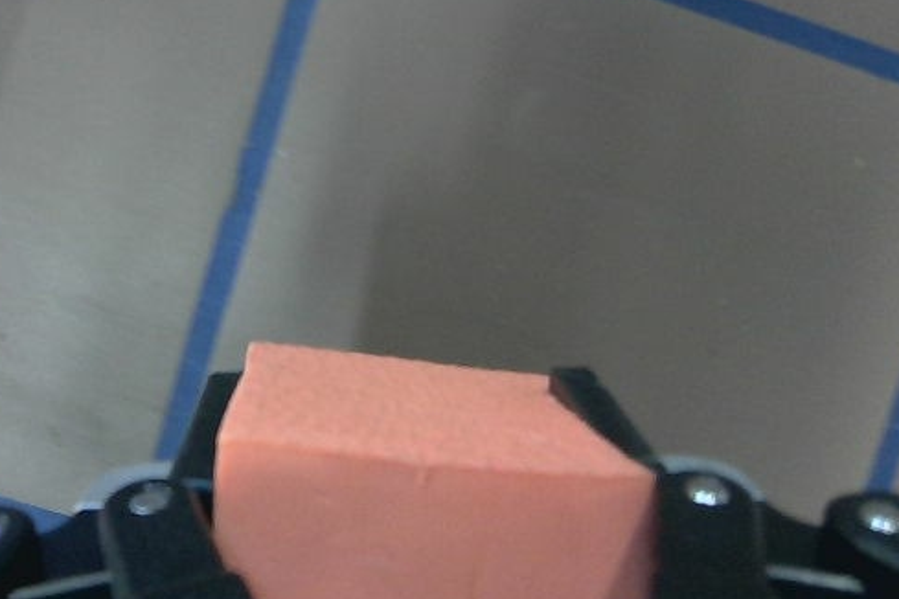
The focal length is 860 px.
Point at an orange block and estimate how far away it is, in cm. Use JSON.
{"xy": [409, 504], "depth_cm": 11.9}
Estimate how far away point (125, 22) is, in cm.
29.0
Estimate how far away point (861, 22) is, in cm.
29.4
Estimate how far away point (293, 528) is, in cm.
11.8
